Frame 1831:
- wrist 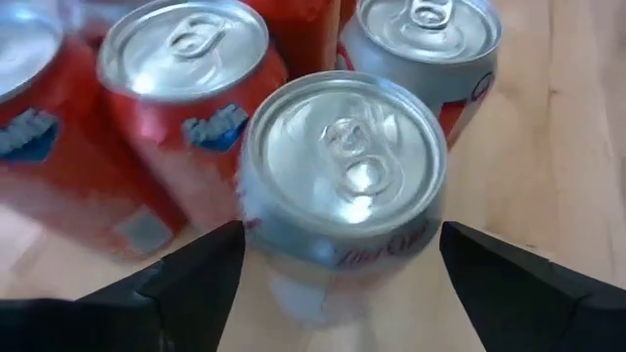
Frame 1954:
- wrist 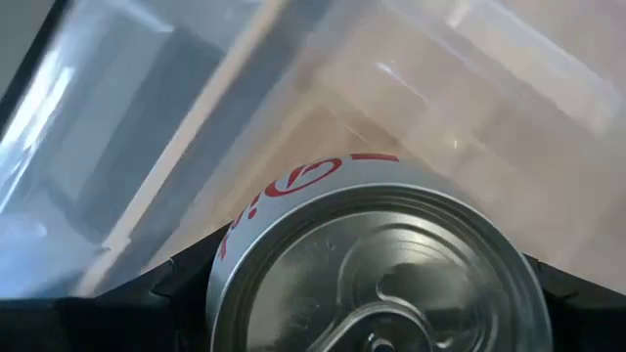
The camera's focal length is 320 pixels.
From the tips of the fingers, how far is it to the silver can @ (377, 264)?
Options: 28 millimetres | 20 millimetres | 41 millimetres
41 millimetres

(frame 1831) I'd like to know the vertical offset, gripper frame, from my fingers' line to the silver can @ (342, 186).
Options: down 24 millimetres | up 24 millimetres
up 24 millimetres

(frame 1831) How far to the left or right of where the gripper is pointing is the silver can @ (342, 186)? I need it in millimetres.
Left 3 millimetres.

